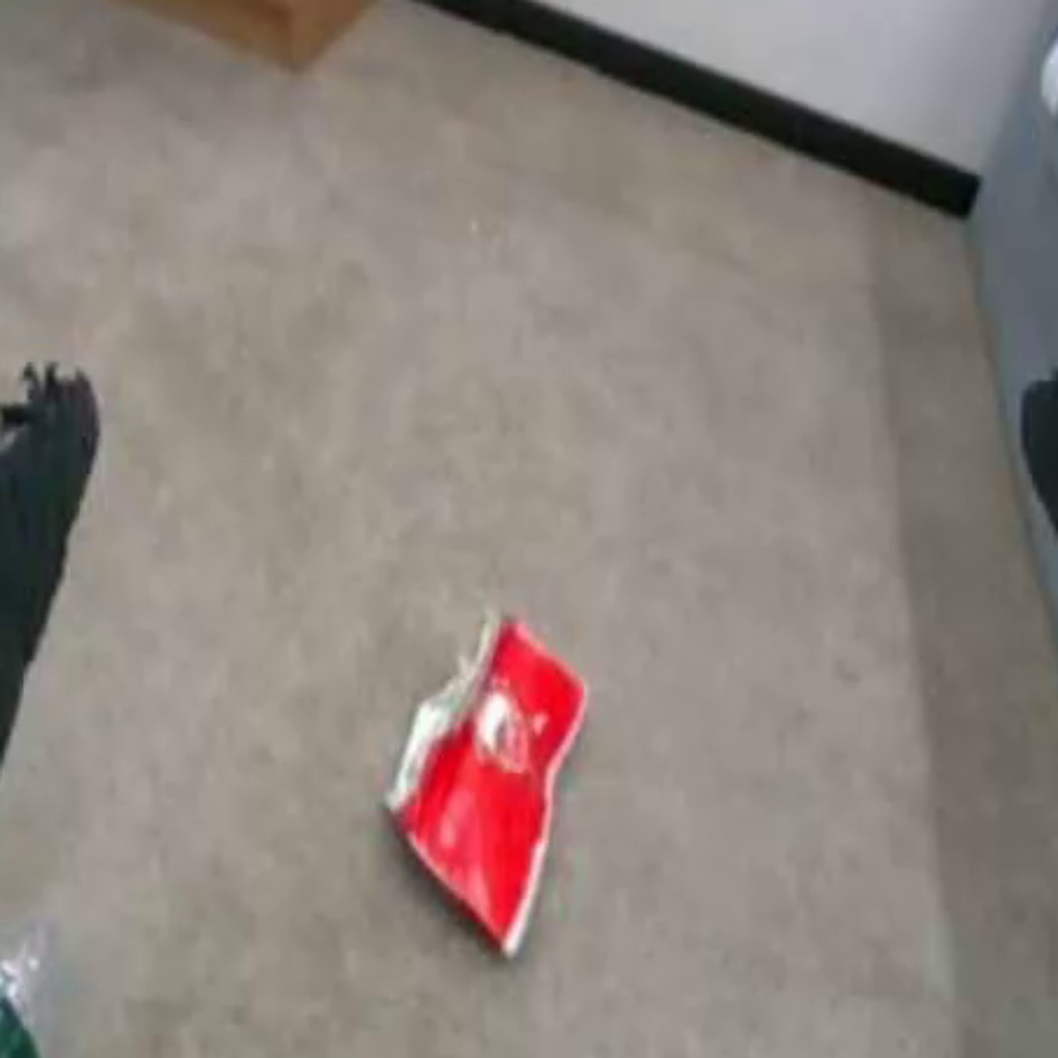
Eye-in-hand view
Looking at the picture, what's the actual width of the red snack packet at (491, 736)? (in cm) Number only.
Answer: 8.8
